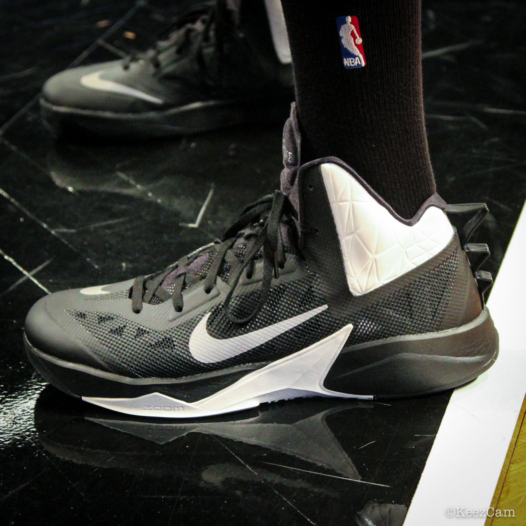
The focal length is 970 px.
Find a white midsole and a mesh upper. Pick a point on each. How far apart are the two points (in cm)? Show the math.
White midsole: at (251, 385), depth ≈ 67.1 cm
Mesh upper: at (279, 306), depth ≈ 64.9 cm
Difference across the image ≈ 5.9 cm
Depth difference = 67.1 − 64.9 = 2.2 cm
Straight-line distance = √(difference across the image² + depth difference²) = √(5.9² + 2.2²) = 6.3 cm
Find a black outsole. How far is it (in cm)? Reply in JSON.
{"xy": [344, 375], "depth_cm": 66.3}
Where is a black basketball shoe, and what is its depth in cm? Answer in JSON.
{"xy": [282, 308], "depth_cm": 64.9}
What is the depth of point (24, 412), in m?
0.698
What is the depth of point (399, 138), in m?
0.609
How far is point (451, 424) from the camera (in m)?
0.659
